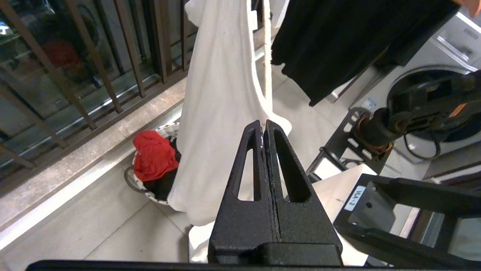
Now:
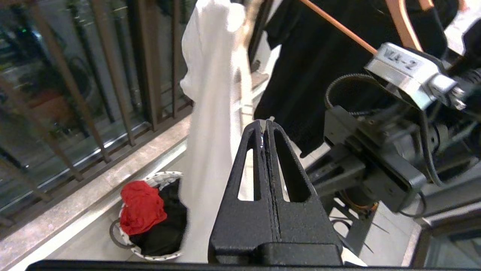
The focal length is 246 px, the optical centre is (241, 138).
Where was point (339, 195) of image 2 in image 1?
[353, 135]
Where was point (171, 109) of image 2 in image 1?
[181, 62]
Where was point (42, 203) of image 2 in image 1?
[60, 149]
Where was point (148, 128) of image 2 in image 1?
[158, 80]
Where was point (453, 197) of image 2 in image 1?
[467, 156]
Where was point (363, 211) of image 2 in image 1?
[377, 151]
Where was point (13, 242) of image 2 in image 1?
[36, 184]
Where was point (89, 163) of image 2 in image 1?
[101, 113]
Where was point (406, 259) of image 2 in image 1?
[412, 216]
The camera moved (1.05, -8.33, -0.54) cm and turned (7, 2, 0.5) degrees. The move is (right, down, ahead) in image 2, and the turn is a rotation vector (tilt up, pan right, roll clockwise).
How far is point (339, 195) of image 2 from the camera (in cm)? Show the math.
Same point in image 1: (353, 135)
Lens distortion: small
Without the rotation = (353, 135) rotated by (-7, -2, -0.5) degrees = (343, 164)
Shift in y = 164 - 195 = -31 px
Pixels from centre = 164 - 138 = 26 px
Depth = (focal length * move down - pixels from centre * move ahead) / shift = (246 * (-8.33) - 26 * (-0.54)) / (-31) = (-2049.18 - (-14.04)) / (-31) = -2035.14 / (-31) = 65.6 cm
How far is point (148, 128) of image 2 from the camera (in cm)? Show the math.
Same point in image 1: (158, 80)
Lens distortion: small
Without the rotation = (158, 80) rotated by (-7, -2, -0.5) degrees = (150, 111)
Shift in y = 111 - 128 = -17 px
Pixels from centre = 111 - 138 = -27 px
Depth = (focal length * move down - pixels from centre * move ahead) / shift = (246 * (-8.33) - (-27) * (-0.54)) / (-17) = (-2049.18 - 14.58) / (-17) = -2063.76 / (-17) = 121.4 cm
